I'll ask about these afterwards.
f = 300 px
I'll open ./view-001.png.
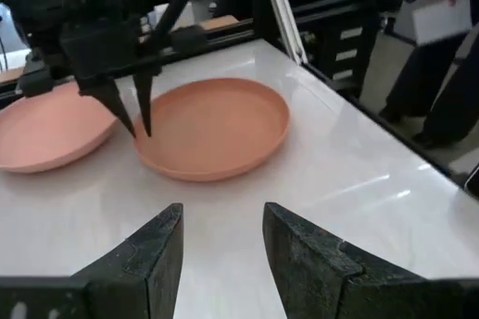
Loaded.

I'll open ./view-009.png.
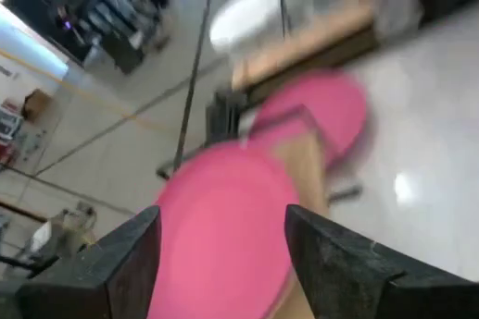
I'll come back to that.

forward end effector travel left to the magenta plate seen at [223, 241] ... 15.5 centimetres
